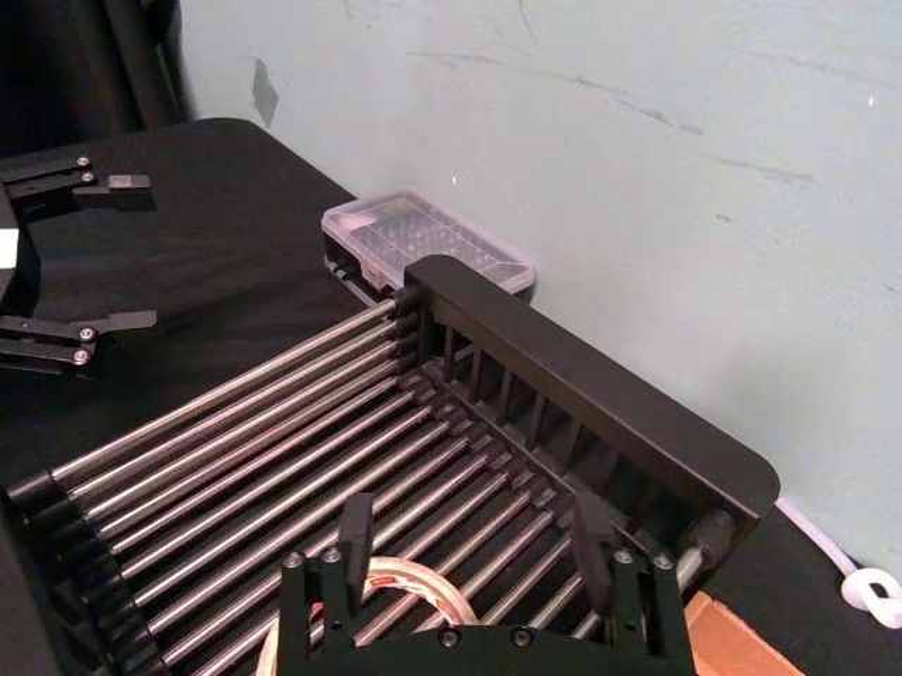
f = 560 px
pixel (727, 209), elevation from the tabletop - 146 mm
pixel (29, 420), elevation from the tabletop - 0 mm
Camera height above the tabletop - 272 mm
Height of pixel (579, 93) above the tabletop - 172 mm
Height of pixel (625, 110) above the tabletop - 172 mm
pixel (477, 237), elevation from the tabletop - 49 mm
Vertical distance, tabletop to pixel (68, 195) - 141 mm
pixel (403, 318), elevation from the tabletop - 63 mm
